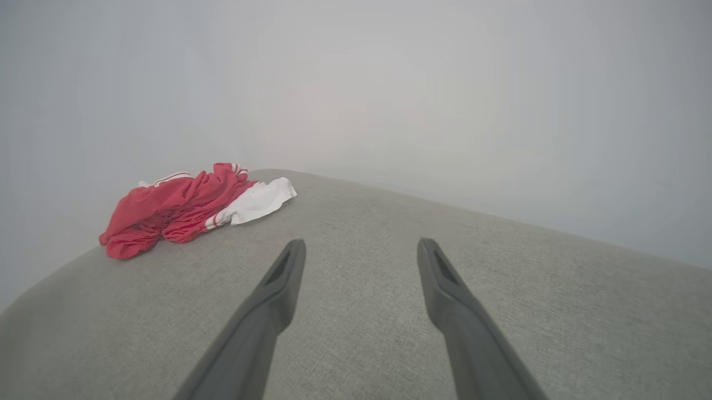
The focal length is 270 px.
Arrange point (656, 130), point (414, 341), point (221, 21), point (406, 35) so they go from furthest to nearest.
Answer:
point (221, 21)
point (406, 35)
point (656, 130)
point (414, 341)

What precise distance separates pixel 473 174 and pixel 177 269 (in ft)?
1.53

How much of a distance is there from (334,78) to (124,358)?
520 millimetres

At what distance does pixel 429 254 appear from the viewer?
0.308 ft

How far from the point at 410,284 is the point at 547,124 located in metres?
0.32

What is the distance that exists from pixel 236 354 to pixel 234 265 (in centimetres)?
28.1

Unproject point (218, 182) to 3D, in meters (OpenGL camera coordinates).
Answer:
(-0.203, 0.025, -0.409)

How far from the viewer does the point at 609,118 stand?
344mm

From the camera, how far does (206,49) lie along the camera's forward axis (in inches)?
29.09

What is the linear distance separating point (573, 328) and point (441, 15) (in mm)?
418

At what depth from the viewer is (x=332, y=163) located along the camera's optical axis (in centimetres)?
65.9

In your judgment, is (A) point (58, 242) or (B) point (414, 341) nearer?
(B) point (414, 341)

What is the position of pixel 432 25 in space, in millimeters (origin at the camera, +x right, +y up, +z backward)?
(118, 262, -407)

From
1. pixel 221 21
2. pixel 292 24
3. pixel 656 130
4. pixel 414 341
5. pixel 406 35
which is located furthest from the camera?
pixel 221 21

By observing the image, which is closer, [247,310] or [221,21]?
[247,310]

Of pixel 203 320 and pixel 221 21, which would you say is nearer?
pixel 203 320

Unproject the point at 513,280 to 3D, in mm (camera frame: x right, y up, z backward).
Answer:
(147, -75, -249)

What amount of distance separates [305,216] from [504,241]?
0.818 feet

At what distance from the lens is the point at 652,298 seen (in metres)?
0.22

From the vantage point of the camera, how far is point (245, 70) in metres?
0.69

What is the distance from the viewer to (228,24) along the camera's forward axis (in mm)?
641

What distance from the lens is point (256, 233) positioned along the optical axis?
367mm

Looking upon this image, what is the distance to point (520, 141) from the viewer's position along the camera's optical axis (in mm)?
414
